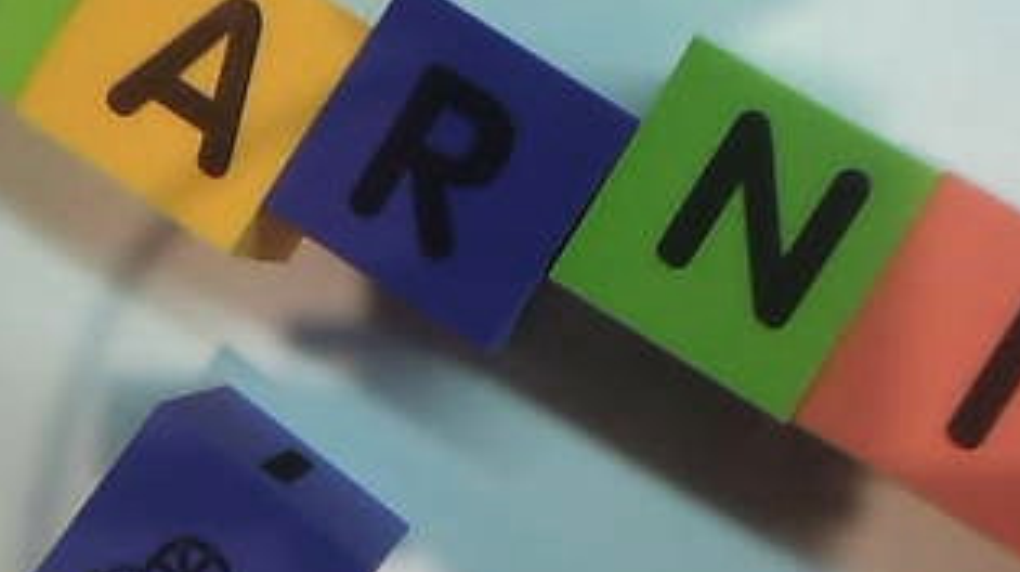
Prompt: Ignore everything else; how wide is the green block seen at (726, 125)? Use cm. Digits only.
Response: 4.9

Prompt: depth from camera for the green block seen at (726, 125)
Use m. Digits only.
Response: 0.268

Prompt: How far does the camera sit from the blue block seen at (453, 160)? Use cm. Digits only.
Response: 27.4

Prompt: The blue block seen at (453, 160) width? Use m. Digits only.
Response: 0.050

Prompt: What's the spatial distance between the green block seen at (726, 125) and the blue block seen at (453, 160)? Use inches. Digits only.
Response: 2.0

